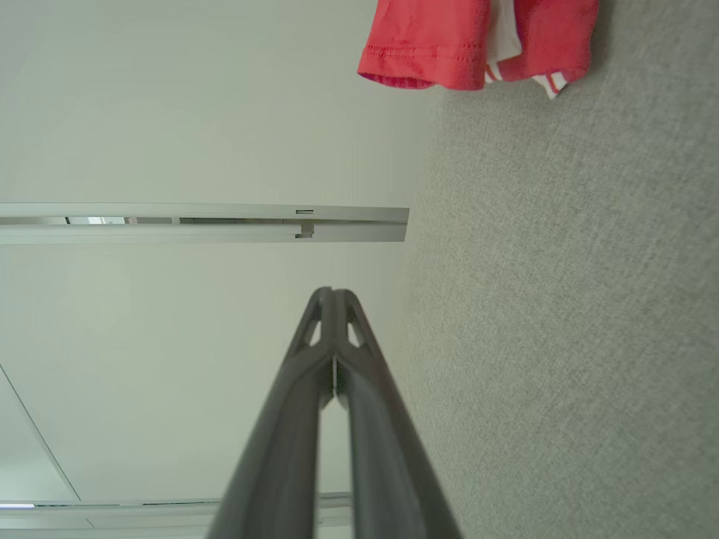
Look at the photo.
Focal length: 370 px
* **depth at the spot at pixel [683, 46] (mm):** 128
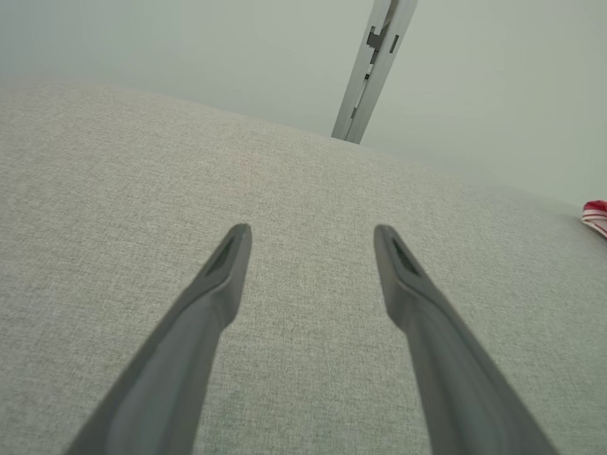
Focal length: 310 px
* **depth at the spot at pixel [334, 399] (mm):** 169
